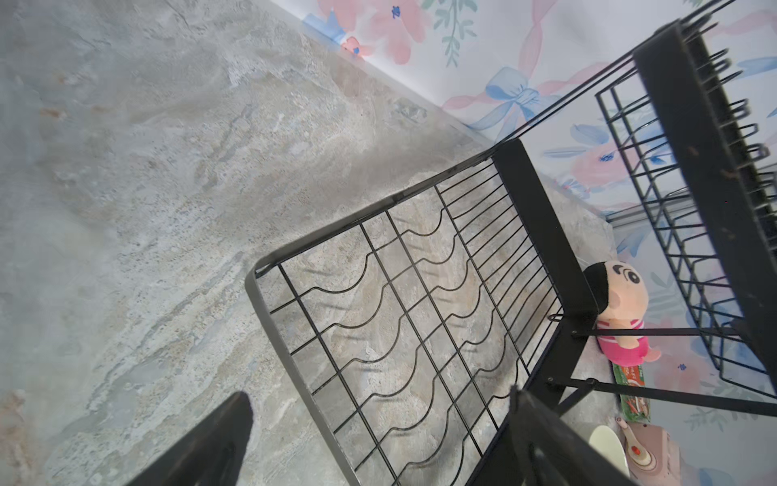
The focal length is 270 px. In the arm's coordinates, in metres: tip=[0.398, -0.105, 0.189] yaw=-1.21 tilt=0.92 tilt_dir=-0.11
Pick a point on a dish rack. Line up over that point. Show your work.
Dish rack: at (427, 308)
Where the gripper would land: (282, 366)
Gap right in the image ≈ 0.158 m
Gap up in the image ≈ 0.055 m
Image right, in the arm's axes = (cos(yaw), sin(yaw)) = (cos(-1.21), sin(-1.21)) = (0.353, -0.936)
Image up, in the arm's axes = (-sin(yaw), cos(yaw)) = (0.936, 0.353)
Move = gap right · image right + gap up · image up = 0.158 · (0.353, -0.936) + 0.055 · (0.936, 0.353) = (0.107, -0.128) m
New position = tip + move = (0.398, -0.105) + (0.107, -0.128) = (0.505, -0.233) m
Length of the move = √(0.107² + (-0.128)²) = 0.167 m
Already lined up (within 0.02 m)? 0.167 ≥ 0.02, so no
